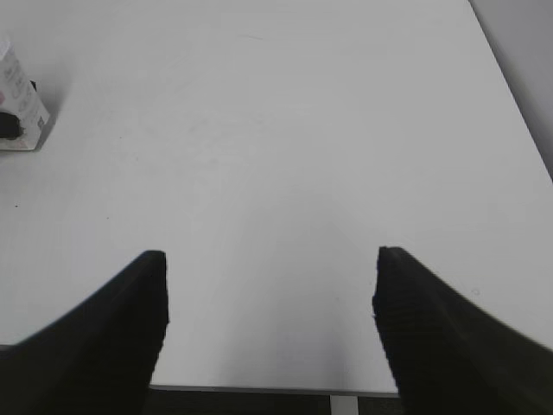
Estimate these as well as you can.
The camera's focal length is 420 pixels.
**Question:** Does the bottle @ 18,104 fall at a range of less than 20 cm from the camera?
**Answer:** No.

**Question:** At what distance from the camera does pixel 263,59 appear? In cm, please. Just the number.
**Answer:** 54.3

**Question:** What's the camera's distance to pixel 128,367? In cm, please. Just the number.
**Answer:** 9.1

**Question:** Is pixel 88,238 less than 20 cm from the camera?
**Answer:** No.

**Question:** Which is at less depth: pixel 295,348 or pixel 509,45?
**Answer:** pixel 295,348

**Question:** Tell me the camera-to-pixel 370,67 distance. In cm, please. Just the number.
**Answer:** 54.3

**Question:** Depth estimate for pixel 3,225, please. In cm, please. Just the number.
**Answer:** 38.2

